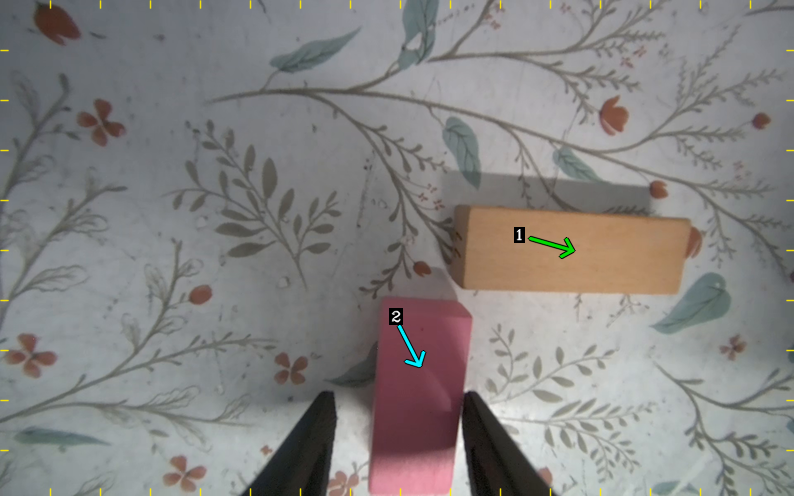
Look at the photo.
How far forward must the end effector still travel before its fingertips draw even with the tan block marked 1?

0.6 inches

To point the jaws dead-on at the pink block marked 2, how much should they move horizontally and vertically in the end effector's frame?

right by 0.3 inches, up by 0.8 inches

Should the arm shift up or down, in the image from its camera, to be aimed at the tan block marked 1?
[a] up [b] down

[a]

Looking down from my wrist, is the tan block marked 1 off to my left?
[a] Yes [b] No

[b]

